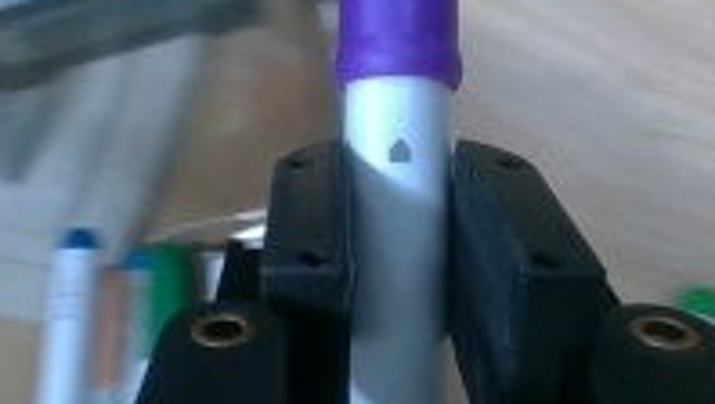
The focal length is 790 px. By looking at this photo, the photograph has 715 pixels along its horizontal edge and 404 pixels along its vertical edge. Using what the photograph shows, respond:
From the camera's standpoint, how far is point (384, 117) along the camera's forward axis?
0.100 metres

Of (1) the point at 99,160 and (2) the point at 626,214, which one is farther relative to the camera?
(1) the point at 99,160

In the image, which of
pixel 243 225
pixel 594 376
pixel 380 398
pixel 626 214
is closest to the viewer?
pixel 594 376

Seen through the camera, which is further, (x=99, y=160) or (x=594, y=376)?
(x=99, y=160)

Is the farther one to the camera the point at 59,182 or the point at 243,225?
the point at 59,182

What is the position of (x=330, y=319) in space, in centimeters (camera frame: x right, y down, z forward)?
(-0.3, 1.2, 7.8)

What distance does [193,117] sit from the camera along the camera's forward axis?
1.141 ft

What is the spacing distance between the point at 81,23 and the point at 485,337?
18.1cm

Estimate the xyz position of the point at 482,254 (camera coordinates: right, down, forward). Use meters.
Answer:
(0.014, 0.006, 0.089)

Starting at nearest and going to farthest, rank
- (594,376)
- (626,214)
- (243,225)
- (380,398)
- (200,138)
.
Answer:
(594,376)
(380,398)
(626,214)
(243,225)
(200,138)

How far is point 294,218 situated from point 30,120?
32.4 cm

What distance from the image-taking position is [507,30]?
1.008 feet

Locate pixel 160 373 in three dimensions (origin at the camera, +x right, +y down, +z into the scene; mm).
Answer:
(-17, 14, 66)

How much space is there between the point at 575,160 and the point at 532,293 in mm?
214

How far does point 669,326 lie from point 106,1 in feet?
0.611

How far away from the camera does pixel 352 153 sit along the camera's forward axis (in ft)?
0.341

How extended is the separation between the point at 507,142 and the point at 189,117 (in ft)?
0.469

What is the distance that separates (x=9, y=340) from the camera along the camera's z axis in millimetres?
341

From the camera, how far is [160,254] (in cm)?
30.8

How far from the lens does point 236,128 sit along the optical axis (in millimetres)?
337

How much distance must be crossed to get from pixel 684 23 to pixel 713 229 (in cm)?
7.7

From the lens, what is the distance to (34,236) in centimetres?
34.9

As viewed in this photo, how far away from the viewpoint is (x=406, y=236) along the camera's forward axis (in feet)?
0.318
